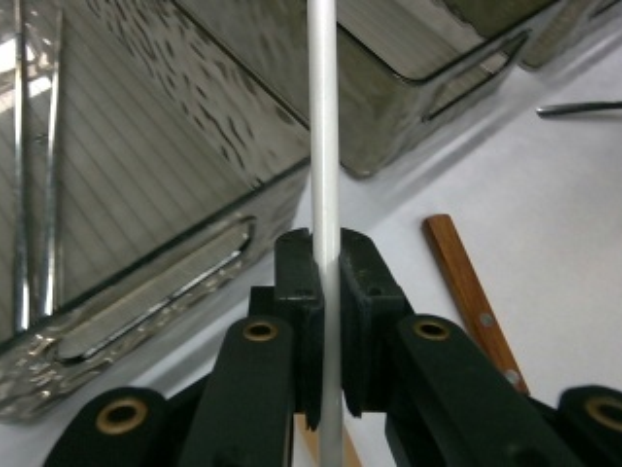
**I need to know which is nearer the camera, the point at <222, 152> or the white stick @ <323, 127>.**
The white stick @ <323, 127>.

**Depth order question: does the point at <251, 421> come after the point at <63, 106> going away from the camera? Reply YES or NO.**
NO.

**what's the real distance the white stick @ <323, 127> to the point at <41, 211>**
17.7 centimetres.

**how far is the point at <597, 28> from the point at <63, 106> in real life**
40.5 centimetres.

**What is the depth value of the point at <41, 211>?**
20.4 centimetres.

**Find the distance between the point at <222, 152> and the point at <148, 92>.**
6.6 centimetres.

